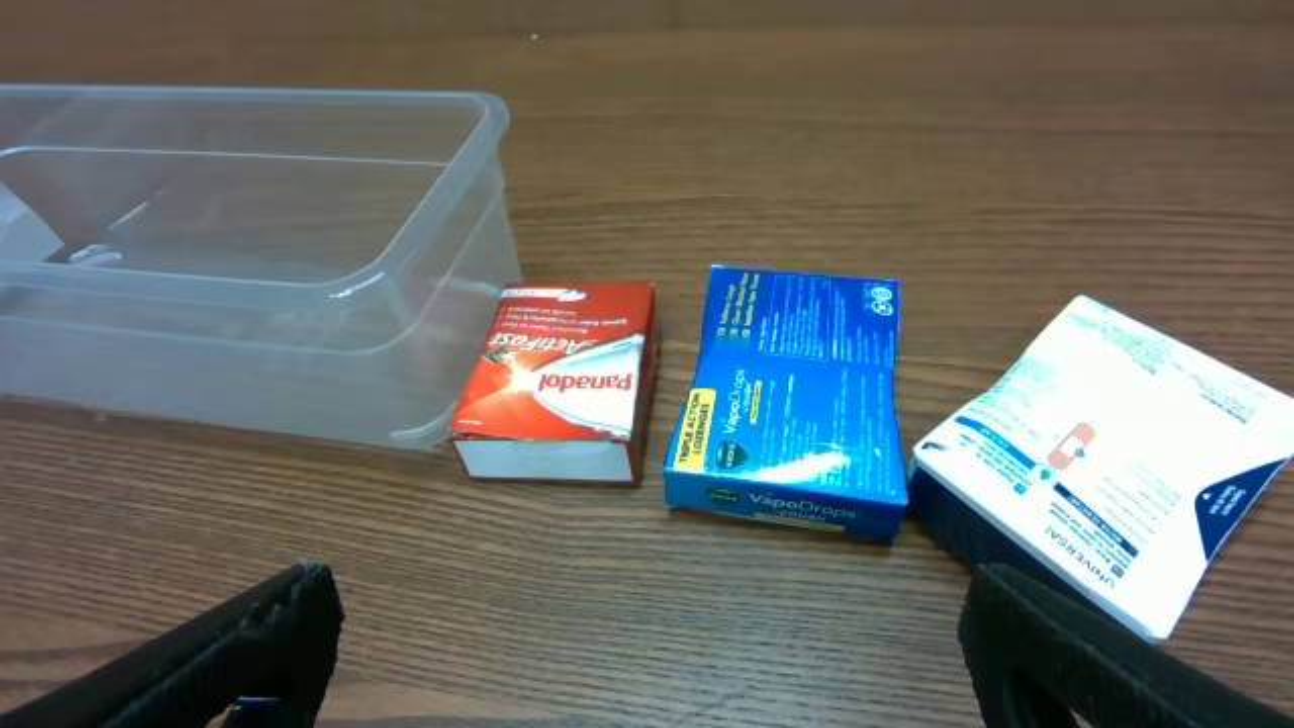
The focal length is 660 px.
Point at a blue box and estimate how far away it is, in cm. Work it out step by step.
Pixel: (783, 456)
Endpoints: (693, 380), (895, 412)
Apparent size = sqrt((895 - 693)^2 + (412 - 380)^2) = 205 px
Actual size ≈ 7.3 cm
Distance from the camera = focal length * actual size / apparent size = 660 * 7.3 / 205 = 23.5 cm
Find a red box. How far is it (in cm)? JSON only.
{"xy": [555, 405], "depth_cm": 24.6}
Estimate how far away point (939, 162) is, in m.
0.390
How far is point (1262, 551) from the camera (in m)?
0.218
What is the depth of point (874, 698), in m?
0.199
